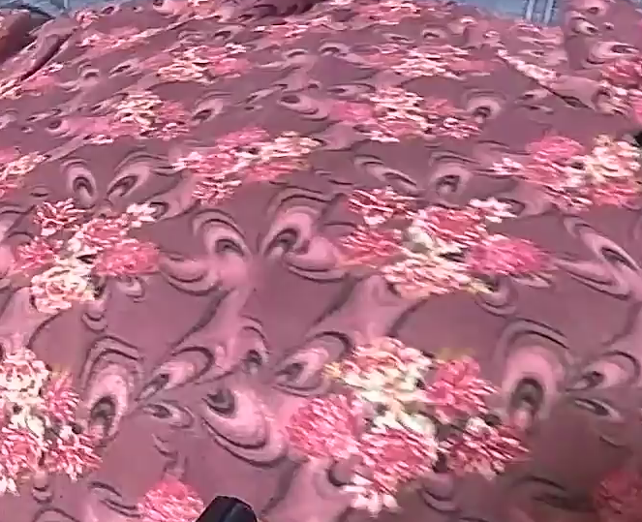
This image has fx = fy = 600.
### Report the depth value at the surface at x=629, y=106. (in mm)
276

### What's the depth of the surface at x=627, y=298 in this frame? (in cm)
19.8

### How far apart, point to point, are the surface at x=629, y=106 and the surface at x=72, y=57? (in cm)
36.0

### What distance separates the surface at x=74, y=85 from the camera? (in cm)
34.2

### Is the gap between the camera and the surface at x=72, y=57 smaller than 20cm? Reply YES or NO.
NO

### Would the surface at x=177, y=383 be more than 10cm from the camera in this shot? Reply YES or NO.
YES

